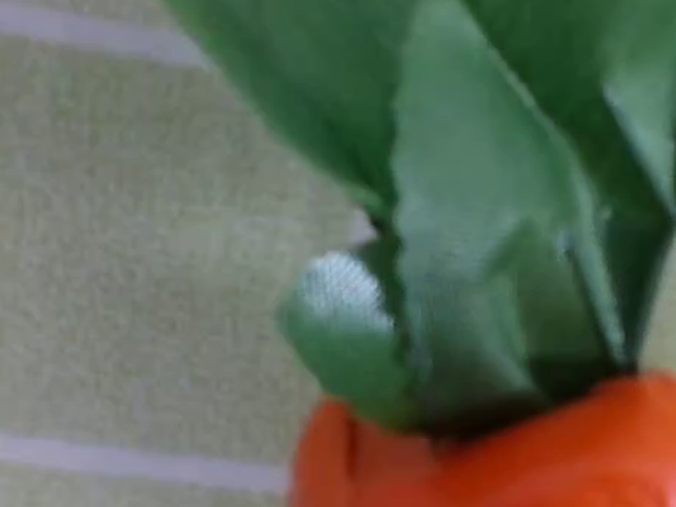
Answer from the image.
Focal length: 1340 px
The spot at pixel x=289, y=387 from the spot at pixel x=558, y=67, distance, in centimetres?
About 5.9 centimetres
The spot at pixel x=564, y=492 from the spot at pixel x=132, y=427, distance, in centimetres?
About 6.2 centimetres
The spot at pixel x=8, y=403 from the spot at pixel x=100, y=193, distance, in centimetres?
About 2.2 centimetres
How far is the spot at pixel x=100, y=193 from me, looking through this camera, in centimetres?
About 13.1 centimetres
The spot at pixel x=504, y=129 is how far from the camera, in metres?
About 0.084 metres
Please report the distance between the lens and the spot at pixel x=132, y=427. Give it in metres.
About 0.135 metres
